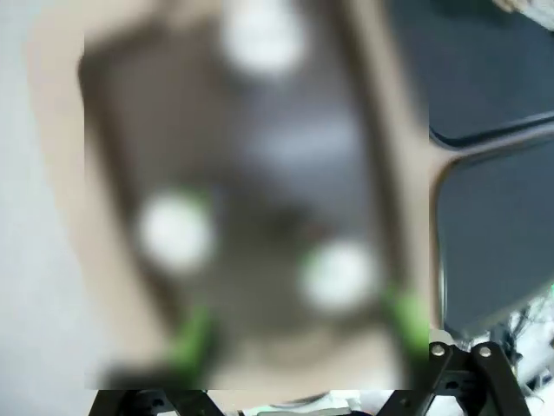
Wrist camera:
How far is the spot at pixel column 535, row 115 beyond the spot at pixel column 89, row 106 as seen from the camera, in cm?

Around 4.6 cm.

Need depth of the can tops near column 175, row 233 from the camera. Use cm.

Around 32.3 cm.

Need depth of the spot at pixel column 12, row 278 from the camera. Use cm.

Around 32.2 cm.

